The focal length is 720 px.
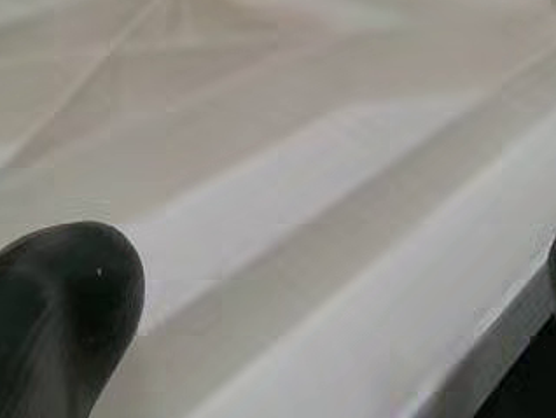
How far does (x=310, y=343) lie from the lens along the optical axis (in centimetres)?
16.3

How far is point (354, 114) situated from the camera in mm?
242

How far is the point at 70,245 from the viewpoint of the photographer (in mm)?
89

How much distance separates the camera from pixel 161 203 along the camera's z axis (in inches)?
7.67

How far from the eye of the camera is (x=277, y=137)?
0.740 ft

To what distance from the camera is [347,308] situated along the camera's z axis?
0.171 metres
